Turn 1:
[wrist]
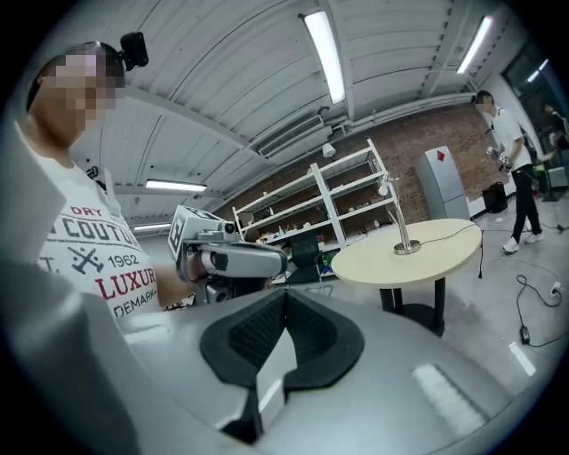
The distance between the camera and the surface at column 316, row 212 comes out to 2.6 m.
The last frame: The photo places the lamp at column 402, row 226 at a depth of 0.5 m.
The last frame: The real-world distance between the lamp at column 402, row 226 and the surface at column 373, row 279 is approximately 0.3 m.
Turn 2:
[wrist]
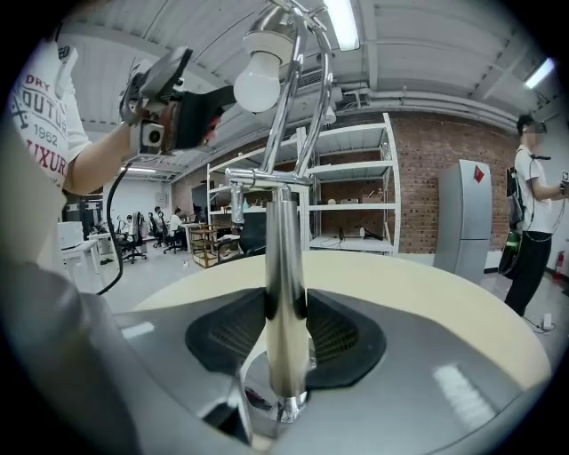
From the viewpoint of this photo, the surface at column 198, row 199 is 2.8 m away.
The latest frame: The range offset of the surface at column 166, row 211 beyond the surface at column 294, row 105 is 2.9 m.
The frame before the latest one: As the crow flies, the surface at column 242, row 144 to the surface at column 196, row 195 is 1.6 m.
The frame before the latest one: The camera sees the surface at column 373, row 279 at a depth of 0.5 m.
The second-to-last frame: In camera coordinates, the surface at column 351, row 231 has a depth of 2.3 m.
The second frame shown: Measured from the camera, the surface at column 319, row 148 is 1.6 m away.
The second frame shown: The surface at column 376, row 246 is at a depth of 1.1 m.
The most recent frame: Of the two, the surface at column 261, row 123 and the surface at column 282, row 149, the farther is the surface at column 261, row 123.
